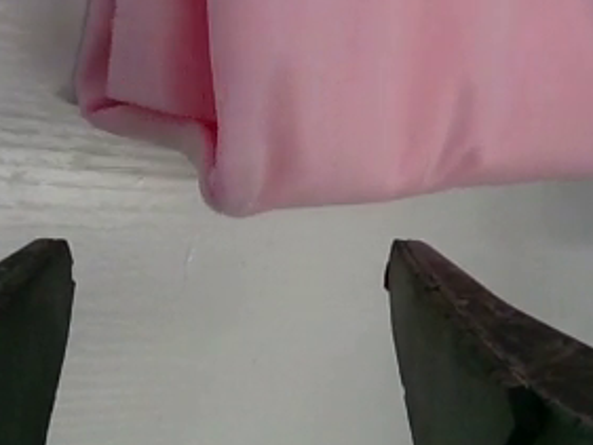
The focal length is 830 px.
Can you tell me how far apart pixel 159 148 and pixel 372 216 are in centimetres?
9.7

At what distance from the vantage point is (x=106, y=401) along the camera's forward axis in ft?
0.794

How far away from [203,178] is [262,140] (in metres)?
0.017

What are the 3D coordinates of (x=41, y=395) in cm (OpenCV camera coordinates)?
(-4.1, 2.7, 13.2)

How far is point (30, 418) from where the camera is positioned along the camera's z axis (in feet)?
0.410

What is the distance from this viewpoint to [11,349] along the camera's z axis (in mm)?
116

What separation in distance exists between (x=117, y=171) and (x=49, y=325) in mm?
82

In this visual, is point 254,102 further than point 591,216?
No

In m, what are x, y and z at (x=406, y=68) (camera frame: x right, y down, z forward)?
(0.028, -0.040, 0.215)

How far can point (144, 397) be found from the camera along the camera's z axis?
0.252 meters

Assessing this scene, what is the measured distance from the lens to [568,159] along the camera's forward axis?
280 mm

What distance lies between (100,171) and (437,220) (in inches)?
5.87

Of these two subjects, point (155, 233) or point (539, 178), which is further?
point (539, 178)

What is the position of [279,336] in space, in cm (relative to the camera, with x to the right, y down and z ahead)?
(-0.6, 3.8, 28.2)

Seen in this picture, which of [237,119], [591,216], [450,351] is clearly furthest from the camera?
[591,216]

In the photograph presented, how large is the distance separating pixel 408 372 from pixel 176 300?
0.118m

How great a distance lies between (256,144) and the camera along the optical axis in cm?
19.1

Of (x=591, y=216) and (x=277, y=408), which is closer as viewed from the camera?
(x=277, y=408)

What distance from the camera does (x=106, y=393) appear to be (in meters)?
0.240

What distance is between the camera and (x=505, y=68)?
0.242 m

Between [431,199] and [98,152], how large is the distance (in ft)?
0.468

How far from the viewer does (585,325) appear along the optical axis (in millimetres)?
445

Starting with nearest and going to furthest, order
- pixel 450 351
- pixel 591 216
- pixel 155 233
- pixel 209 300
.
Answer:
pixel 450 351 < pixel 155 233 < pixel 209 300 < pixel 591 216
